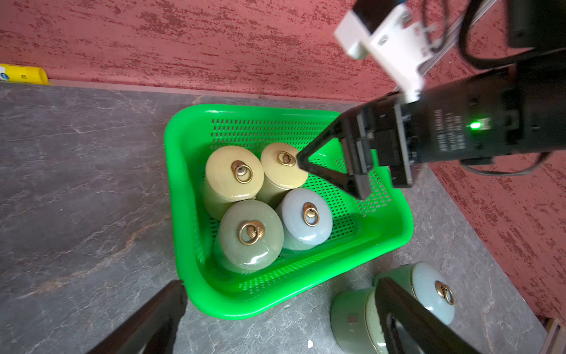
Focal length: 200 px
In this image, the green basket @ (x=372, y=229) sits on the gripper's right.
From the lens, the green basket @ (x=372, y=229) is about 386mm away.
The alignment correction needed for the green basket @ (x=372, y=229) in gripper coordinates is 178mm right and 173mm down.
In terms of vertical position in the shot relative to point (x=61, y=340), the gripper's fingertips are further up.
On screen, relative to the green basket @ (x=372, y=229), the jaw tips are lower.
